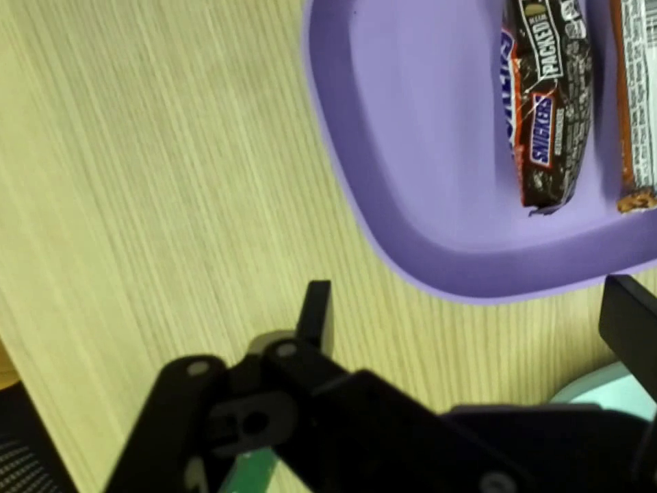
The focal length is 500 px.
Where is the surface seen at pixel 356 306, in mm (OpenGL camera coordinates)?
(16, -34, -283)

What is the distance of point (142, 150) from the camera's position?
273 millimetres

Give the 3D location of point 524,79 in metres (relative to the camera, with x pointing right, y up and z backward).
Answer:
(0.084, 0.071, -0.207)

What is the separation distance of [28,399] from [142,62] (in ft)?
1.73

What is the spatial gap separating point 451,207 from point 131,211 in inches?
6.87

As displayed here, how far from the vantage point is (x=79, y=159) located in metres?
0.28

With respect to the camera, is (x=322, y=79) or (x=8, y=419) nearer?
(x=322, y=79)

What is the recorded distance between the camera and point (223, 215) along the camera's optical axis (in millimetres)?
278

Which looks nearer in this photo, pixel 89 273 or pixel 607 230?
pixel 607 230

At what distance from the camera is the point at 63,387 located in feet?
1.12

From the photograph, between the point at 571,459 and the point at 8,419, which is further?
the point at 8,419

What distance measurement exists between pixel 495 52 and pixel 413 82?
0.04 m

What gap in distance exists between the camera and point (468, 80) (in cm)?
22.9

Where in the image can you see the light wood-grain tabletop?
(170, 172)

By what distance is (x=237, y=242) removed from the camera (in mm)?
282

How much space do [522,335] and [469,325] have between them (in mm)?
30

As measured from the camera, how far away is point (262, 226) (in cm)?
27.6

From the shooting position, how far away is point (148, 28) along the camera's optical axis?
249 mm
